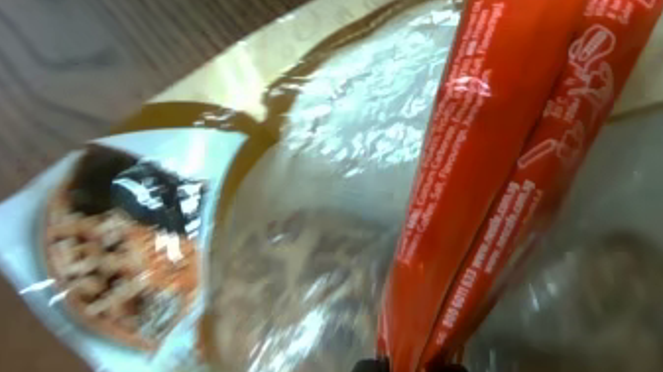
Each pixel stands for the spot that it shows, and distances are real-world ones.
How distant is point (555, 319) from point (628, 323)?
11 mm

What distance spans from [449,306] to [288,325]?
0.04m

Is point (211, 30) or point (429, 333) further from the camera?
point (211, 30)

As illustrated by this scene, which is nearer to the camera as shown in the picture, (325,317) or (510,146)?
(510,146)

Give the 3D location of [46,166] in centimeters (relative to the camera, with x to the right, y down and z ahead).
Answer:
(-8.4, -0.6, 20.3)

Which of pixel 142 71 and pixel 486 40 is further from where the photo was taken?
pixel 142 71

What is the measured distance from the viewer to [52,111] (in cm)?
20.2

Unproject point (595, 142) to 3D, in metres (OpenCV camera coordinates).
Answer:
(0.041, -0.007, 0.095)

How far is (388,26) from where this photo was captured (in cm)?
12.2

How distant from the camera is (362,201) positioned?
121mm

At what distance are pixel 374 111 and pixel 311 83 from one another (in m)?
0.01

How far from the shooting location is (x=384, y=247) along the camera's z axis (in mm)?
117

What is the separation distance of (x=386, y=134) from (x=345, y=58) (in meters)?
0.02

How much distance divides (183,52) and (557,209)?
11.6cm

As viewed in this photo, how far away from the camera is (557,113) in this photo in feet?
0.28

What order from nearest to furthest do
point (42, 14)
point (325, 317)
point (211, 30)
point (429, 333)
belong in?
point (429, 333) → point (325, 317) → point (211, 30) → point (42, 14)

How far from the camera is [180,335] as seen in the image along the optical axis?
0.431 ft

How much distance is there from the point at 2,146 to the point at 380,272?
0.15 m

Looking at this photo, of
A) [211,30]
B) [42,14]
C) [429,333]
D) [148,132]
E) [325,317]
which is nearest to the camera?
[429,333]

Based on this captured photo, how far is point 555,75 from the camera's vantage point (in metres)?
0.09

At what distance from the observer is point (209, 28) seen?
17.0cm

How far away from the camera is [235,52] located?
133mm

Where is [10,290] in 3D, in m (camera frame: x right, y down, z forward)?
(-0.096, 0.031, 0.210)
